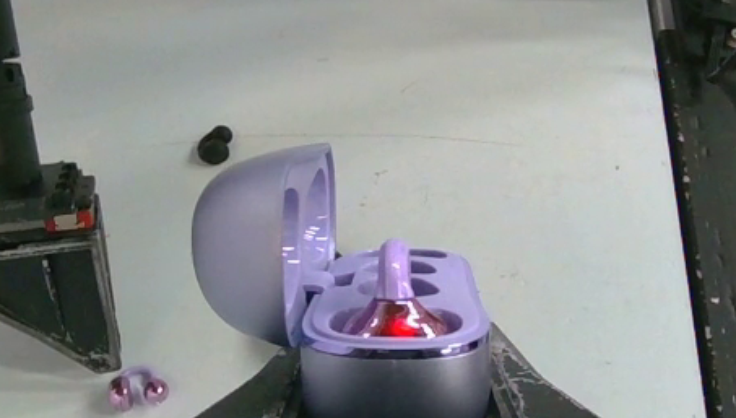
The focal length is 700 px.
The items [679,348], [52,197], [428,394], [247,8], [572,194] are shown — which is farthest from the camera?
[247,8]

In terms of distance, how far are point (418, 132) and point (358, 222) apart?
78mm

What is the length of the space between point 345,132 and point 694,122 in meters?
0.229

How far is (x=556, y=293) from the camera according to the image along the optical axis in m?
0.390

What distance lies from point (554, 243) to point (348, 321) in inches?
13.06

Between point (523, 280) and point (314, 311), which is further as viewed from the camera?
point (523, 280)

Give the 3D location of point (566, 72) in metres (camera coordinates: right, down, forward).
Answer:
(0.138, -0.094, 0.482)

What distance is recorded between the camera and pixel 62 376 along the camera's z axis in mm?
383

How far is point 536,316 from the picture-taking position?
38.3 centimetres

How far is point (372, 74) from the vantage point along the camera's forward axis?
49.0 centimetres

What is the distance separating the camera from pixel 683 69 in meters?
0.474

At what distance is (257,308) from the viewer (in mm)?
97

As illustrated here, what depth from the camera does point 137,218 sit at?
0.436m

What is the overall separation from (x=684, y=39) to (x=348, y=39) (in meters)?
0.237

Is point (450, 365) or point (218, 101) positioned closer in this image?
point (450, 365)

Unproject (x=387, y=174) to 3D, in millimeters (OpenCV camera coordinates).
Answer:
(13, -21, 443)

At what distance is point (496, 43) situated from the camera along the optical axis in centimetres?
50.1

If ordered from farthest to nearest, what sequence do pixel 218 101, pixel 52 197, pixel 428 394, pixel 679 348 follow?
pixel 218 101, pixel 679 348, pixel 52 197, pixel 428 394

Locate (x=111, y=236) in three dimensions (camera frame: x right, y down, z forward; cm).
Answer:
(-15.4, 1.7, 43.0)

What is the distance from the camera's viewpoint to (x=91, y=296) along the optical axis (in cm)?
34.6

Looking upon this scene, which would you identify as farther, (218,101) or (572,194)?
(218,101)

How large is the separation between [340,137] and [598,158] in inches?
6.56

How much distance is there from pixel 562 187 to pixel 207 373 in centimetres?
23.7
